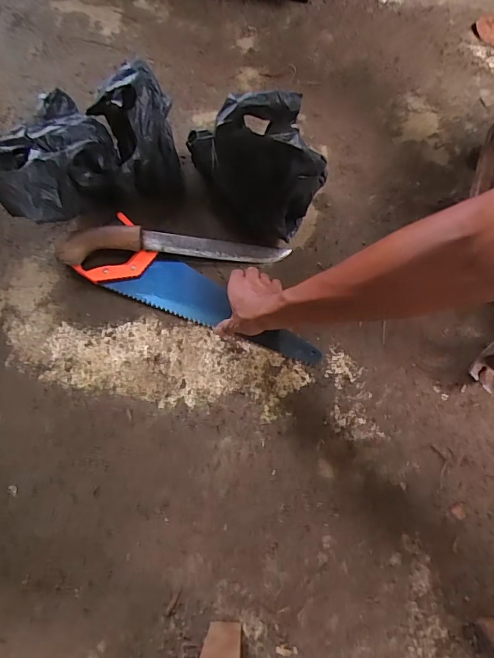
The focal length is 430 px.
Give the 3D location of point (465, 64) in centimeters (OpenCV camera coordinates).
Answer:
(42.0, -51.0, 83.0)

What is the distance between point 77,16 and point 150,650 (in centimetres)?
113.5

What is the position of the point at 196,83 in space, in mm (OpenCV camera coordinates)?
(-93, -455, 800)

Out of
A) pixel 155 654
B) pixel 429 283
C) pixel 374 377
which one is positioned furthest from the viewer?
pixel 374 377

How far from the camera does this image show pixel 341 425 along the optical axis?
0.609m

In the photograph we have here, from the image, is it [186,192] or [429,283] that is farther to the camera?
[186,192]

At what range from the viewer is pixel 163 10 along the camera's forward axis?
34.36 inches

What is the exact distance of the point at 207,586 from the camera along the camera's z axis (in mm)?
544

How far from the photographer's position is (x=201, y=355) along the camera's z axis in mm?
646

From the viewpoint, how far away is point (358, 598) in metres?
0.535

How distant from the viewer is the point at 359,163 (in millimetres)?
750

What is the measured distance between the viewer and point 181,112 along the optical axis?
2.566 ft

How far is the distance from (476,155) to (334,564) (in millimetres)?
681

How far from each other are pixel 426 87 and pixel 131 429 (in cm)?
79.4

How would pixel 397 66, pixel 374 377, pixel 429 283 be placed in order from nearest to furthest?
pixel 429 283 → pixel 374 377 → pixel 397 66

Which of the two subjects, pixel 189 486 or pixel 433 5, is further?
pixel 433 5

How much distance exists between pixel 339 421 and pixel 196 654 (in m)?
0.322

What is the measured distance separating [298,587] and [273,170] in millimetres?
531

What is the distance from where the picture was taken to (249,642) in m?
0.521

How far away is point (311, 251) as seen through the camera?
697 millimetres

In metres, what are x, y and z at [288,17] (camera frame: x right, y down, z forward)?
(0.080, -0.608, 0.842)

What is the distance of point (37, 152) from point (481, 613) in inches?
33.15

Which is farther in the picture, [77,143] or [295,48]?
[295,48]
